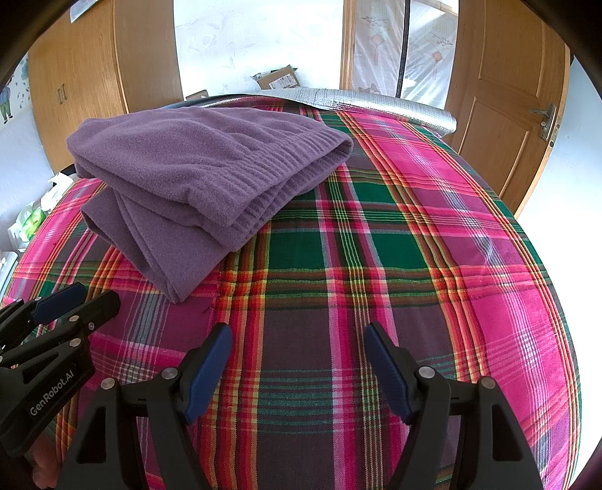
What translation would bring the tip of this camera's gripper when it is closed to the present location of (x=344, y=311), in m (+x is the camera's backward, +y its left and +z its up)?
(-0.003, -0.026, 0.009)

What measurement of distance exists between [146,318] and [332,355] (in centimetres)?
12.0

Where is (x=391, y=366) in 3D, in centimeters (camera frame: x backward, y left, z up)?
(-7.9, -3.6, -4.0)

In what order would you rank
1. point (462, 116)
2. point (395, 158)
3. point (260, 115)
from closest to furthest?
point (260, 115) < point (395, 158) < point (462, 116)

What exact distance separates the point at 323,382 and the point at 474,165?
1.459 meters

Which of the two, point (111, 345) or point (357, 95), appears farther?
point (357, 95)

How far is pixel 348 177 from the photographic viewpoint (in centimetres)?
22.8

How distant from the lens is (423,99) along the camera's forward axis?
1193 millimetres

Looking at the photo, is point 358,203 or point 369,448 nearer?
point 369,448

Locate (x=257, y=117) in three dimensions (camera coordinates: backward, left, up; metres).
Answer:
(-0.175, 0.037, 0.133)

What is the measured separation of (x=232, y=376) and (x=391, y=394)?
79mm

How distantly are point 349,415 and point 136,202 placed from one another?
0.524ft

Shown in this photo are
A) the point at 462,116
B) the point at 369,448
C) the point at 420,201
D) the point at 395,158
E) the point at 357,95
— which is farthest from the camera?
the point at 462,116

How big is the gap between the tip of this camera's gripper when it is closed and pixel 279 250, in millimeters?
59

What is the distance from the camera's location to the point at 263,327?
0.126m

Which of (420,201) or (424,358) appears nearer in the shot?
(424,358)

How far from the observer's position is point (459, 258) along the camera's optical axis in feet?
0.520

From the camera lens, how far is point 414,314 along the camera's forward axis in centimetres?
13.0

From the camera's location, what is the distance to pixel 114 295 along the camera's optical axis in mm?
120

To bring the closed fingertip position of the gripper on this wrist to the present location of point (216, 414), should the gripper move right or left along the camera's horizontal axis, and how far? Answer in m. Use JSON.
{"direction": "left", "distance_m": 0.043}

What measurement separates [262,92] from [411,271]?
1.607 feet

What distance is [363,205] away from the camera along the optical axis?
0.647ft

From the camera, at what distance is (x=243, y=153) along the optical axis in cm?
12.5

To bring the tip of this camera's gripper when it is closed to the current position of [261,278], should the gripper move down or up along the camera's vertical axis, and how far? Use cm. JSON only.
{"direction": "up", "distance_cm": 2.8}

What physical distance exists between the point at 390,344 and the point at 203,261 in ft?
0.365

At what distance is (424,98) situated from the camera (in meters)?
1.179

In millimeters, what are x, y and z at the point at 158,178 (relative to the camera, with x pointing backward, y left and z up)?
(-95, 71, 44)
